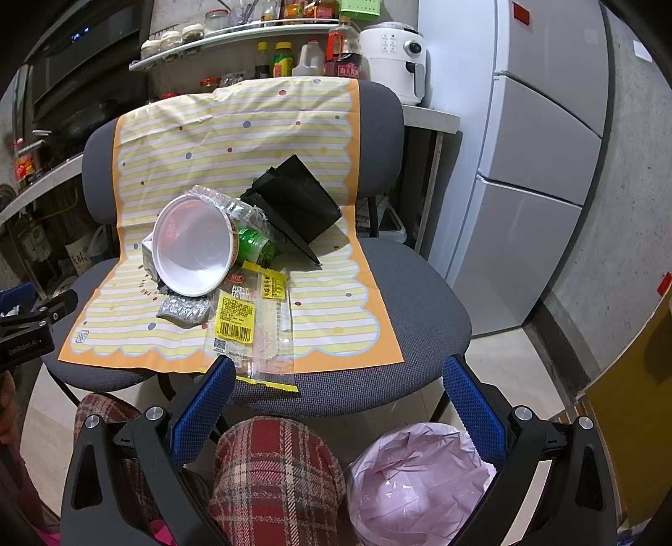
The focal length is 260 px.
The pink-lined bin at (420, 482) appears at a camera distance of 17.8 inches.
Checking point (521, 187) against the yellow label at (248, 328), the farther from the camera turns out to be point (521, 187).
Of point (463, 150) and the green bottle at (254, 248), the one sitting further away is point (463, 150).
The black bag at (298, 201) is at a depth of 17.1 inches.
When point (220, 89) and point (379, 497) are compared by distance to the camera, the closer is point (220, 89).
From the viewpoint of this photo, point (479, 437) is 2.7 inches away.
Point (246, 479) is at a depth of 8.1 inches.
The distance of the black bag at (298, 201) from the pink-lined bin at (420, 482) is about 26.0 inches.
